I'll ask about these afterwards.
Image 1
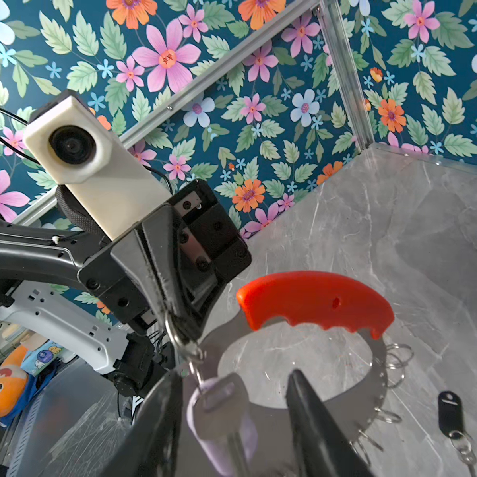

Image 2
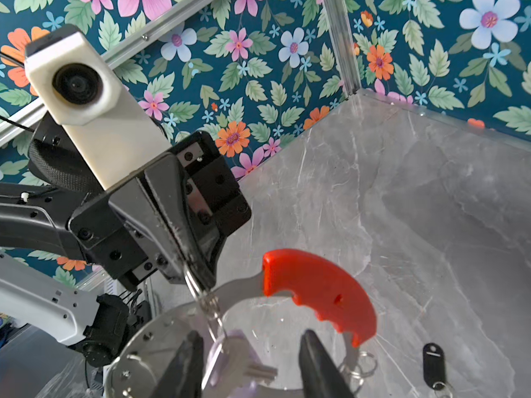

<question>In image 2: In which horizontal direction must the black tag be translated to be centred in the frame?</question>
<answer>left</answer>
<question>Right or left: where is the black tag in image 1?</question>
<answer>right</answer>
